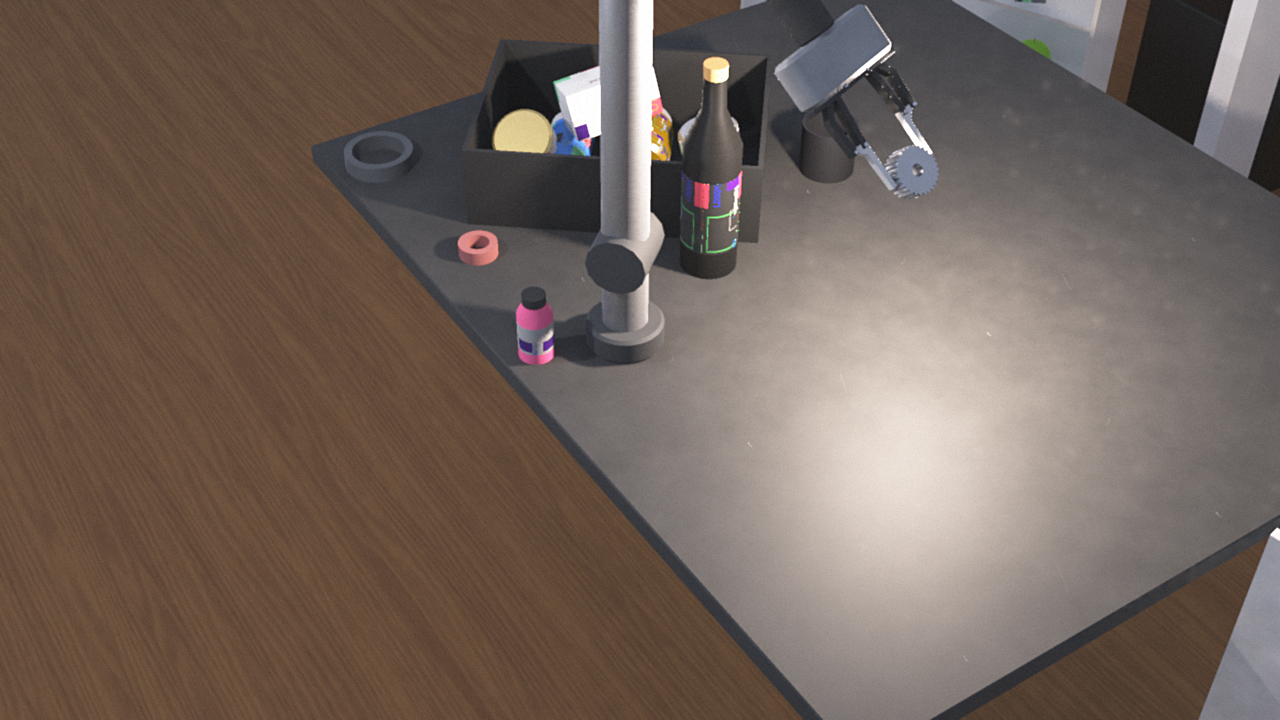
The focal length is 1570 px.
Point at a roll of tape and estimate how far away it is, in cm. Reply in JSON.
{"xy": [478, 241], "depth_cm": 211.6}
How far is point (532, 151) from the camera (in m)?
2.13
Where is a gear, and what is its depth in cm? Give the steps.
Pixel: (912, 171)
Edge pixels: (906, 147), (918, 196)
Span in the image = √((918 − 906)² + (196 − 147)²) = 50 px
Actual span ≈ 5.4 cm
Depth = focal length × actual span ÷ span in the image = 1570 × 5.4 ÷ 50 = 169.6 cm
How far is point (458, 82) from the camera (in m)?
4.28
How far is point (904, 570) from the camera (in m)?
1.68
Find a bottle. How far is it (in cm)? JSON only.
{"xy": [535, 327], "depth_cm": 189.8}
